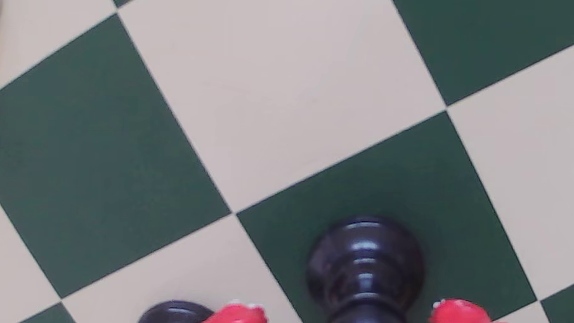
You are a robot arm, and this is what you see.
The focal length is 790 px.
distance camera the spot at pixel 250,87
Measure in cm. -> 11.7 centimeters
I want to know how far the spot at pixel 160,242 is from the camera. Measure in cm. -> 12.7 centimeters
Where along the depth axis is the spot at pixel 424,20, counting from the camera (cm)? -> 11.2 centimeters
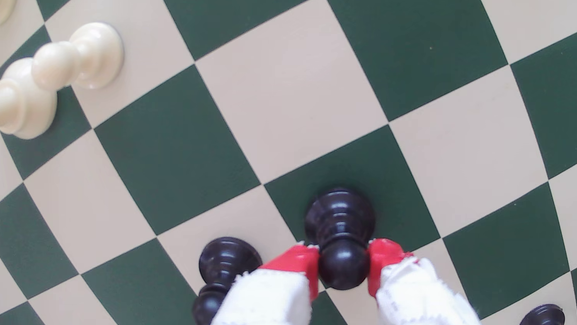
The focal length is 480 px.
distance camera the spot at pixel 138,192
Measure in cm. -> 13.1 centimeters
I want to know how far the spot at pixel 348,200 is from the camera. Measure in cm. -> 11.8 centimeters
Where along the depth axis is the spot at pixel 497,204, counting from the camera (cm)? -> 12.5 centimeters
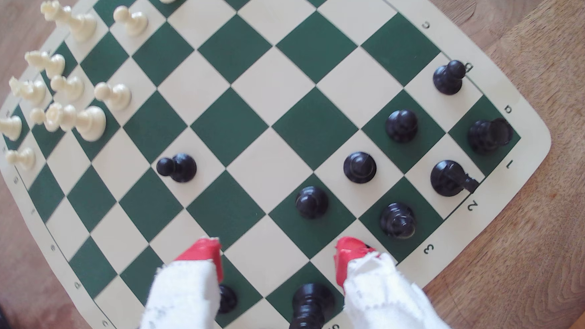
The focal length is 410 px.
distance camera the spot at pixel 302,302
Measure in cm. -> 21.8 centimeters
I want to know how far the spot at pixel 193,169 is from the camera. Measure in cm. -> 24.4 centimeters
Where along the depth axis is the spot at pixel 470,205, counting from the camera (cm)? -> 22.3 centimeters
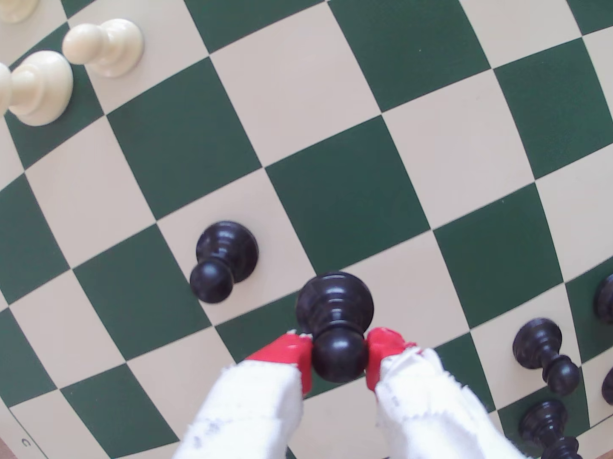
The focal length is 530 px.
distance camera the spot at pixel 367,59
Measure in cm. -> 14.1 centimeters
I want to know how far the spot at pixel 483,63 is from the camera. Measure in cm. -> 14.0 centimeters
Where along the depth axis is the spot at pixel 325,191, counting from the camera (cm)? -> 15.1 centimeters
